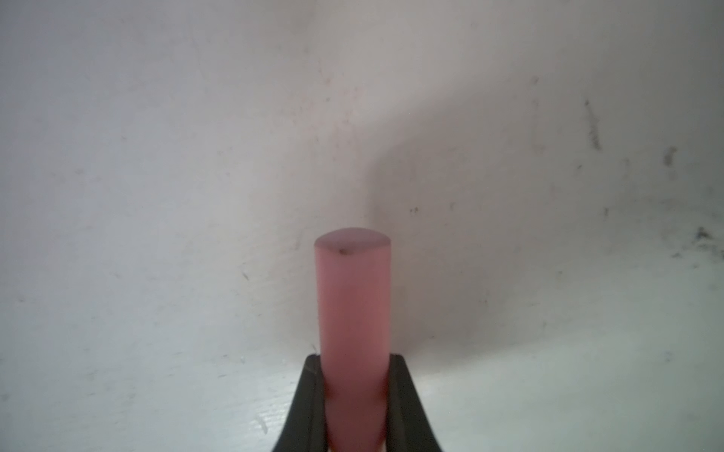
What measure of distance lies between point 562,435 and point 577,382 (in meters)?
0.023

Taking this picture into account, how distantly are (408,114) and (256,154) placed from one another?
0.239 ft

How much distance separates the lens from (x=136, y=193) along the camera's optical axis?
4.89 inches

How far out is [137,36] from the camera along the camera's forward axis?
0.124m

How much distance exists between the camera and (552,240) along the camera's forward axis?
0.112 metres

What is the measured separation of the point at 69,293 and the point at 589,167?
254 millimetres

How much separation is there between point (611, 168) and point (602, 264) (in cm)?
3.9

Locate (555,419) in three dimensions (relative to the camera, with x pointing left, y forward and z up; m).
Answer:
(-0.085, 0.112, -0.081)

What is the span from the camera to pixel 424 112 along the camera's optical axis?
115mm

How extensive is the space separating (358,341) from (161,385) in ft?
0.385

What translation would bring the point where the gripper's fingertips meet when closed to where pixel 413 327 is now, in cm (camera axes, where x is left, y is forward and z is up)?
(-2.2, 2.2, 0.6)

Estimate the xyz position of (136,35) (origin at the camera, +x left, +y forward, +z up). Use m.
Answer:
(0.111, 0.124, 0.086)

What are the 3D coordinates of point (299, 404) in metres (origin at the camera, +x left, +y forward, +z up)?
(0.017, 0.069, -0.046)

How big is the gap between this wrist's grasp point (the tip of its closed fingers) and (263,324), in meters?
0.055

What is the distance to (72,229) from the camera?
5.00 inches

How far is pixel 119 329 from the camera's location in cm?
12.6

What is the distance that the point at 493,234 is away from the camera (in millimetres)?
114

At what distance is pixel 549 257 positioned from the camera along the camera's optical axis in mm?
112

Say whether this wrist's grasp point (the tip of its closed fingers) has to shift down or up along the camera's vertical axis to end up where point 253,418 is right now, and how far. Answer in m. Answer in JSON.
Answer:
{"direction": "down", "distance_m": 0.037}

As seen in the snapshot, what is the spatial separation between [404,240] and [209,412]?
0.403 ft

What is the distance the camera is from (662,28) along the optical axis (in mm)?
109

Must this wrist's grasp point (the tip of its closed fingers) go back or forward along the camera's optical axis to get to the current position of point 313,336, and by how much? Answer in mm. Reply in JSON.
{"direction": "forward", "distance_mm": 25}
